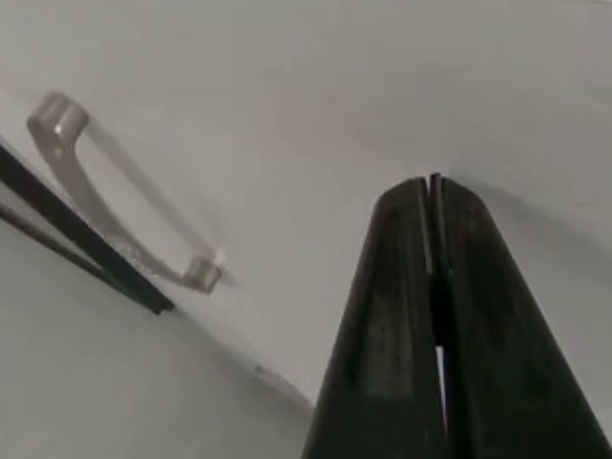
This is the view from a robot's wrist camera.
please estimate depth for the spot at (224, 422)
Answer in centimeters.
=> About 97.3 cm from the camera.
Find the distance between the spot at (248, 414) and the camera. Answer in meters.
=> About 0.967 m.
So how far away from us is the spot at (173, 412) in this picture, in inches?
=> Estimated at 39.6 in.
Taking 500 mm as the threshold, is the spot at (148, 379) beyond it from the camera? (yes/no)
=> yes
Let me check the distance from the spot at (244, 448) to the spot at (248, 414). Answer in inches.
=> 1.9 in or so.
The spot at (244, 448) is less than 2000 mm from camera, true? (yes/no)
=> yes
